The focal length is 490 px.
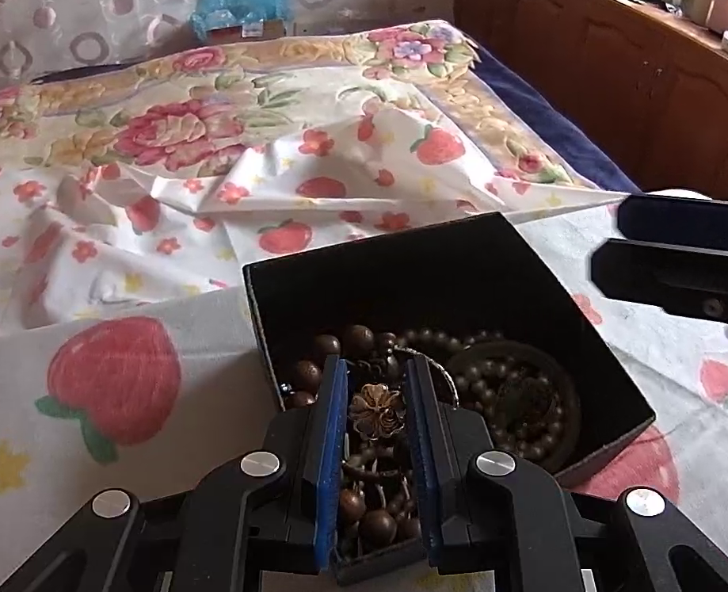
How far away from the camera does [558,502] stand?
69 millimetres

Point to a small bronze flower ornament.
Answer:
(376, 412)

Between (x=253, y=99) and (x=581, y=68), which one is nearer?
(x=253, y=99)

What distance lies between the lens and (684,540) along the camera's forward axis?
55mm

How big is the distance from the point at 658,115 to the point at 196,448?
4.883 ft

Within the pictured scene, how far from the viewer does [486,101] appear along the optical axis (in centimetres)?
103.2

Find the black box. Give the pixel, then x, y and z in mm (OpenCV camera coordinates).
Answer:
(608, 368), at (99, 31, 179)

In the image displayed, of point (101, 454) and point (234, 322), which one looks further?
point (234, 322)

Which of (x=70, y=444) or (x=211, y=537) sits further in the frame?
(x=70, y=444)

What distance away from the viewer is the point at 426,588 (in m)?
0.168

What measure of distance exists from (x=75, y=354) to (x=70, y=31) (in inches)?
72.55

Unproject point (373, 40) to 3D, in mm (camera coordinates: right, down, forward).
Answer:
(23, -690, 1197)

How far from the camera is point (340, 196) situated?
76.6cm

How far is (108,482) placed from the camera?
18.7cm

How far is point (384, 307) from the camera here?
0.768ft

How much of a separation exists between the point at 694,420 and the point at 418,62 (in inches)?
45.08

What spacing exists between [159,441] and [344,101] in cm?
92.9

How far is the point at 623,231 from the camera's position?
151mm

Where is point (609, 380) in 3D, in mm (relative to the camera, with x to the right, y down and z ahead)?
(99, 36, 179)
